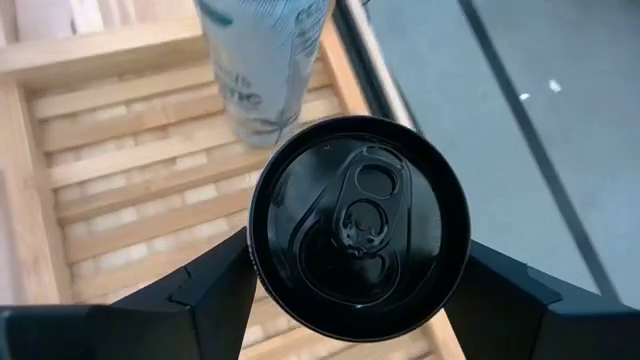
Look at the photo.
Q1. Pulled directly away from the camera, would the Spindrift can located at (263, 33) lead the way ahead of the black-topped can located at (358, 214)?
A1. yes

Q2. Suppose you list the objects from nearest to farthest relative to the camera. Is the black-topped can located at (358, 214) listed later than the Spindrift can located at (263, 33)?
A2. no

